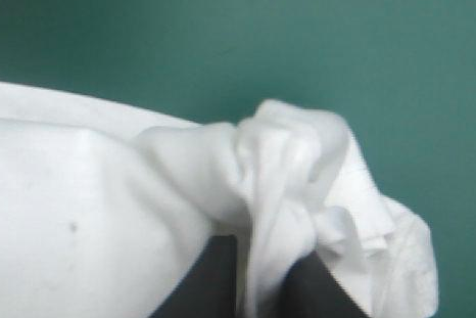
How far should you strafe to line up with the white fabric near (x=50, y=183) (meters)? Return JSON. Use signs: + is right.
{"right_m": -0.057}
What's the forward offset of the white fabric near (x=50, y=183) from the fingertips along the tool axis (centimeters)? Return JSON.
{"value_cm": 2.4}
